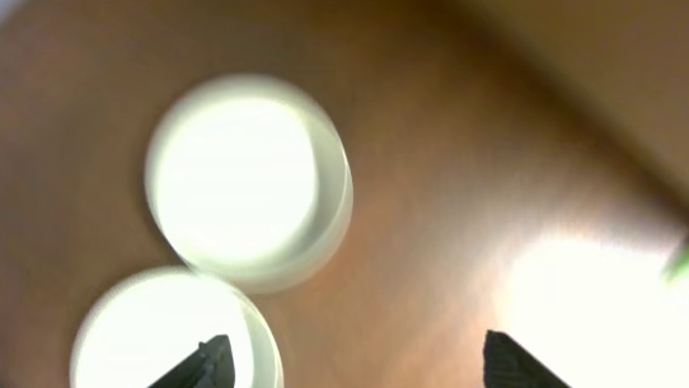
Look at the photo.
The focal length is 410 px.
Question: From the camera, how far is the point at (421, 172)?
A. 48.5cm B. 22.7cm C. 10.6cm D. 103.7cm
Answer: A

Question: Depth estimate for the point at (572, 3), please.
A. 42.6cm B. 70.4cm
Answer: A

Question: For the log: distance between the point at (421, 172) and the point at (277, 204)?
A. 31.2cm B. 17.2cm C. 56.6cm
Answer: B

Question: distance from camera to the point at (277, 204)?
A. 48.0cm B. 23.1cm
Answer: A

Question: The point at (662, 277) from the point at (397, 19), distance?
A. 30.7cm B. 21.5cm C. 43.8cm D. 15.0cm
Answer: C

